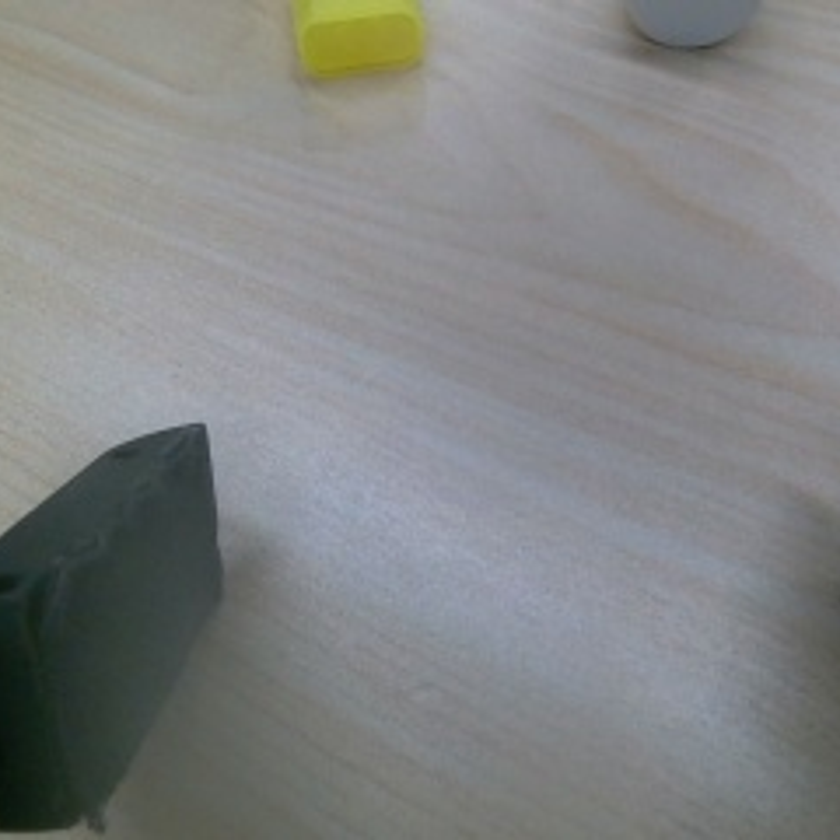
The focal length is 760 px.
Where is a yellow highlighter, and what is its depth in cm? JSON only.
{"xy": [362, 36], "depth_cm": 14.1}
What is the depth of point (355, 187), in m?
0.134
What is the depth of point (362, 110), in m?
0.143
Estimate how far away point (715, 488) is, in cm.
10.7
